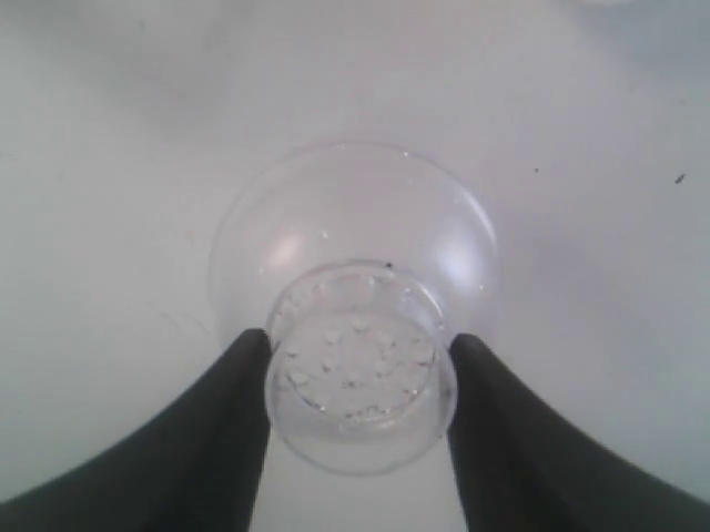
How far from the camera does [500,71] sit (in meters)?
0.179

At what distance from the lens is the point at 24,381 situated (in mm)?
215

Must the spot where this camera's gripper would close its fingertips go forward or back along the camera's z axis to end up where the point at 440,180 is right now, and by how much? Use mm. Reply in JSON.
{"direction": "forward", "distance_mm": 71}

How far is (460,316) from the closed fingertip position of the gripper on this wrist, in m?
0.092

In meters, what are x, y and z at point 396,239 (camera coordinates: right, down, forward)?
(0.015, -0.001, 0.192)

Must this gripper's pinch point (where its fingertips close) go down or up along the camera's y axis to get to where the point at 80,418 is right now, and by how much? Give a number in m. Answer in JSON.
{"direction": "down", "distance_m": 0.037}

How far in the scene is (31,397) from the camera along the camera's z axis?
0.713ft

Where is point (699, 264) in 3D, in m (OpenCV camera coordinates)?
(0.127, 0.008, 0.202)

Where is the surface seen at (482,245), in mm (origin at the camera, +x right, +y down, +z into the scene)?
(46, 1, 198)

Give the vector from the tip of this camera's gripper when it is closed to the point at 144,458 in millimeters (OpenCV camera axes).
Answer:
(-30, -5, -46)

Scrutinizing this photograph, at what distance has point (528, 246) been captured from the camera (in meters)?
0.199

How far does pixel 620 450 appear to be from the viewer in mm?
226

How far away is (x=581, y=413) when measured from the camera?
0.220 m

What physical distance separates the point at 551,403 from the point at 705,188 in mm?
98

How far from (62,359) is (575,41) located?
216 mm

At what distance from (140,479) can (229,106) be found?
137 mm

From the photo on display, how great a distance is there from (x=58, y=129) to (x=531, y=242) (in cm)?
16.8

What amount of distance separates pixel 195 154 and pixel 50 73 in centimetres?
5.1

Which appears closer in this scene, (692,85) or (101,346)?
(692,85)

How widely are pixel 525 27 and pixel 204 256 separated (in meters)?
0.133

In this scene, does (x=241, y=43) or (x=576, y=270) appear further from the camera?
(x=576, y=270)

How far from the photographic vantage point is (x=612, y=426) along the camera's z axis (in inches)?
8.75

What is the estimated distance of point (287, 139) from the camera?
18.7cm

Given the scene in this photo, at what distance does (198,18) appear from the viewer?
173 millimetres
